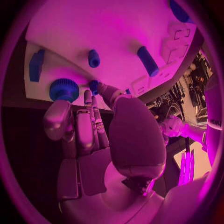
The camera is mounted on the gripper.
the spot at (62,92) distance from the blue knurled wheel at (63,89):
0.5 centimeters.
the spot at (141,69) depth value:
12.2 centimeters.
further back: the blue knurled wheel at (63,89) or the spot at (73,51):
The blue knurled wheel at (63,89).
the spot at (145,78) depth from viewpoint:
16.0 centimeters.
